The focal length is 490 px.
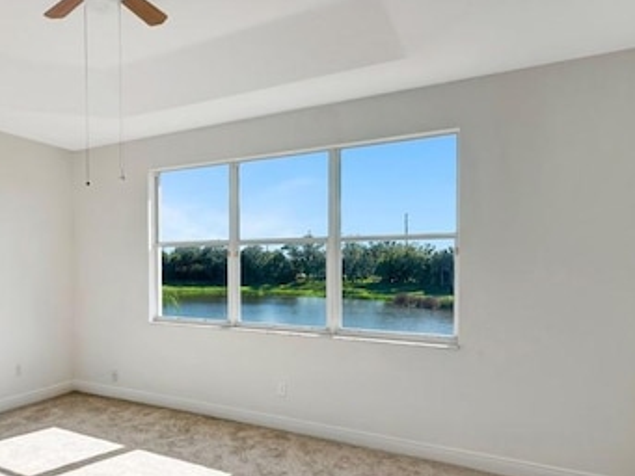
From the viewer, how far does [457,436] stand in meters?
3.53

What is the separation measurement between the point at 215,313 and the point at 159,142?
172cm

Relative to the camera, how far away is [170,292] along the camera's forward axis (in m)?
4.57

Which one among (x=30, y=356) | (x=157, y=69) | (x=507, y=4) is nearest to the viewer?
(x=507, y=4)

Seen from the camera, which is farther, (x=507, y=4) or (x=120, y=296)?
(x=120, y=296)

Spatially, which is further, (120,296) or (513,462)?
(120,296)

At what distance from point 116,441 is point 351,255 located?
2.32m

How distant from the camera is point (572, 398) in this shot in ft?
11.0

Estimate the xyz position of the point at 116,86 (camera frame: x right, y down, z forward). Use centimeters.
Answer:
(-154, -116, 353)

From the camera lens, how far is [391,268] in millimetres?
3850

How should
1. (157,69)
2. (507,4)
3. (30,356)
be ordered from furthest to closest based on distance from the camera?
1. (30,356)
2. (157,69)
3. (507,4)

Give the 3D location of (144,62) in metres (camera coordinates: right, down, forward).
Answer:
(-1.24, -1.25, 3.33)

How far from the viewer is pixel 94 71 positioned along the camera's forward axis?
3387 mm

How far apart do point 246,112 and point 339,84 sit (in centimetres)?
86

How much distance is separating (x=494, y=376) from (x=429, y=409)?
1.57ft

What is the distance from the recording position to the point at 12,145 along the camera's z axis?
4.16 meters

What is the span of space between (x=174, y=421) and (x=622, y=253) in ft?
11.0

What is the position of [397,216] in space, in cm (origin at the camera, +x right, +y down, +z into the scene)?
(53, -15, 384)

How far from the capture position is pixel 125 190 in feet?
15.1

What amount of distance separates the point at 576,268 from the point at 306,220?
1.80m

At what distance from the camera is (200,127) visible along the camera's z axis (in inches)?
171

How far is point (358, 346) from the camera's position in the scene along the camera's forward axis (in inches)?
149

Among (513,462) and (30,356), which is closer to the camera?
(513,462)
